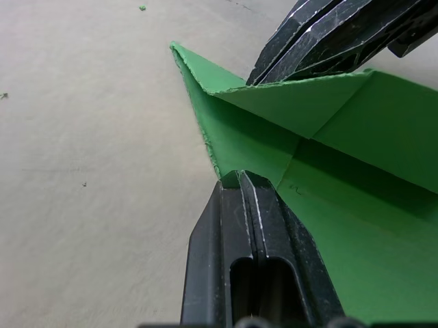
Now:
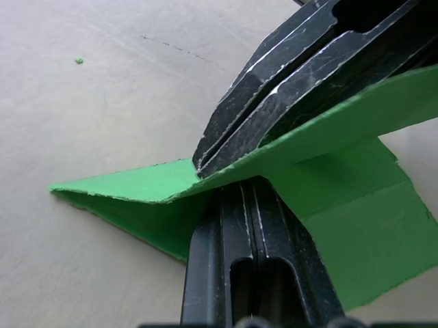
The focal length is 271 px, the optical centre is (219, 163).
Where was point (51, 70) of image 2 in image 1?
[120, 15]
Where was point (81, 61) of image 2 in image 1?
[144, 8]
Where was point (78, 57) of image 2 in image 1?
[142, 5]
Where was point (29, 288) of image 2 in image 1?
[116, 179]
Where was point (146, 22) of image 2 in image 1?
out of view
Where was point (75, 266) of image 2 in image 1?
[149, 167]
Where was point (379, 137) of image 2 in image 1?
hidden
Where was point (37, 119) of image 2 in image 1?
[112, 54]
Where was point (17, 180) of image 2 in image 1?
[101, 100]
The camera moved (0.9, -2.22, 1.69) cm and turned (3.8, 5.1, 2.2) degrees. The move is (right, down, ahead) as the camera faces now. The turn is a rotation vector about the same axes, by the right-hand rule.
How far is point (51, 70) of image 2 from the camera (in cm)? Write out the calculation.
Match in image 1: (120, 15)
Lens distortion: small
With the camera's turn undone = (120, 15) rotated by (-3.8, -5.1, -2.2) degrees = (90, 37)
Disparity in x = 90 - 51 = 39 px
Pixels from centre = 90 - 219 = -129 px
Depth = (focal length * move right - pixels from centre * move ahead) / disparity = (271 * 0.9 - (-129) * 1.69) / 39 = (243.9 - (-218.01)) / 39 = 461.91 / 39 = 11.8 cm
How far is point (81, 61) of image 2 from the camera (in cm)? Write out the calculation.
Match in image 1: (144, 8)
Lens distortion: small
With the camera's turn undone = (144, 8) rotated by (-3.8, -5.1, -2.2) degrees = (115, 30)
Disparity in x = 115 - 81 = 34 px
Pixels from centre = 115 - 219 = -104 px
Depth = (focal length * move right - pixels from centre * move ahead) / disparity = (271 * 0.9 - (-104) * 1.69) / 34 = (243.9 - (-175.76)) / 34 = 419.66 / 34 = 12.3 cm
